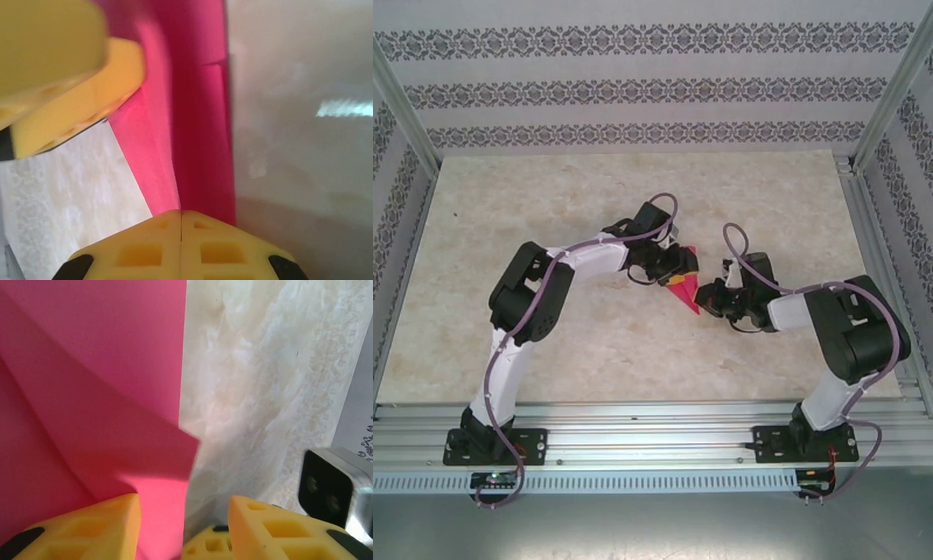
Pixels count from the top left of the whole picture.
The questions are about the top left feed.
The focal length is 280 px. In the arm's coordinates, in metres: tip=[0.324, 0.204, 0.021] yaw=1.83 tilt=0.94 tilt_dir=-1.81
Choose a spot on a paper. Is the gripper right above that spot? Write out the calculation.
Paper: pixel (195, 86)
Spot straight below the gripper: (208, 215)
Error right in the picture ≈ 0.000 m
Error up in the picture ≈ 0.046 m
Picture right, in the arm's axes = (cos(yaw), sin(yaw)) = (cos(1.83), sin(1.83)) = (-0.256, 0.967)
Picture up, in the arm's axes = (-sin(yaw), cos(yaw)) = (-0.967, -0.256)
Move = error right × picture right + error up × picture up = 0.000 × (-0.256, 0.967) + 0.046 × (-0.967, -0.256) = (-0.044, -0.012) m
Target = tip + move = (0.324, 0.204) + (-0.044, -0.012) = (0.280, 0.192) m
Distance to move = √((-0.044)² + (-0.012)²) = 0.046 m
Lined up (within 0.02 m)? 0.046 ≥ 0.02, so no
